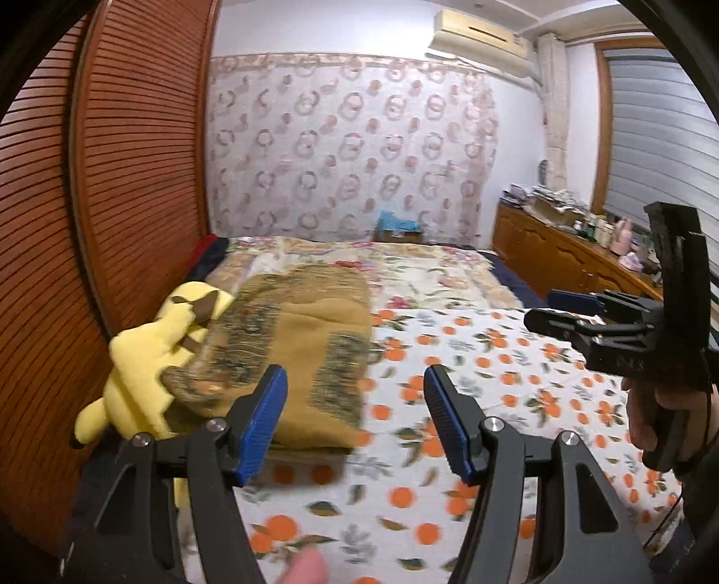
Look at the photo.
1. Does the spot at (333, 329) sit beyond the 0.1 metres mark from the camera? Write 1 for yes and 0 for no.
1
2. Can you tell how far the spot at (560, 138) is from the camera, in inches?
Its depth is about 56.8 inches.
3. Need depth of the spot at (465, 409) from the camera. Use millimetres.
About 83 millimetres from the camera.
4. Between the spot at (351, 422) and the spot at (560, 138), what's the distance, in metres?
About 2.439 metres, straight-line.
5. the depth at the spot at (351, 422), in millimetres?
I'd say 193 millimetres.
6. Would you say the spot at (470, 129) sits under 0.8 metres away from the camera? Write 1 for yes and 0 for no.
0
